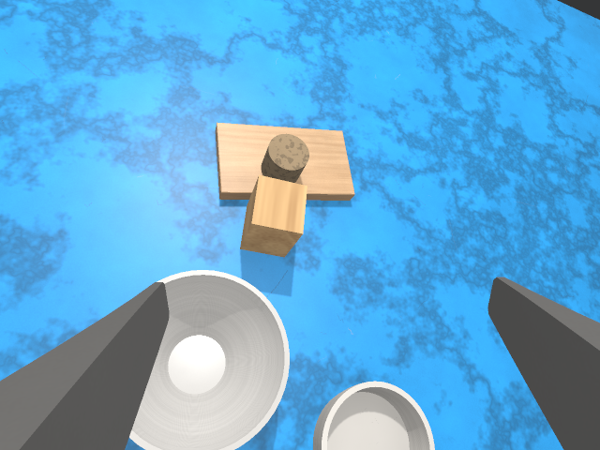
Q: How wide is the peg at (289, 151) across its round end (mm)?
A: Around 31 millimetres
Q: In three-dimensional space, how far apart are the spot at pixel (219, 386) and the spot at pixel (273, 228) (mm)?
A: Around 105 millimetres
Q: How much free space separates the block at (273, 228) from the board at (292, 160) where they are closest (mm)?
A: Around 5 millimetres
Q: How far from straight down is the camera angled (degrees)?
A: Around 29 deg
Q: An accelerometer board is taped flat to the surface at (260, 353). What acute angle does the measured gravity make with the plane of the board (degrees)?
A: Around 35 deg
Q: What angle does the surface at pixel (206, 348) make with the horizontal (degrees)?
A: Around 0 deg
